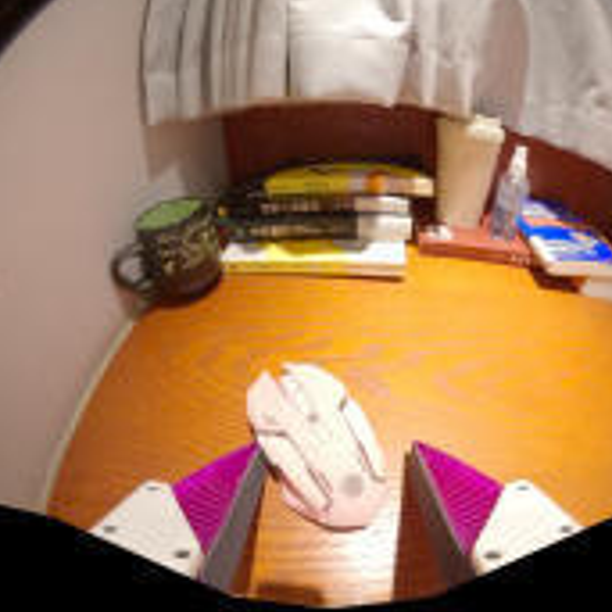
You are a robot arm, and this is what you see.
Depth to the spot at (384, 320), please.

290 mm

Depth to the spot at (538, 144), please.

359 mm

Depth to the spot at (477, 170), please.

319 mm

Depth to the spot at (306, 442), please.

167 mm

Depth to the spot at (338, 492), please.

150 mm

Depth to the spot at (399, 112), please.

399 mm

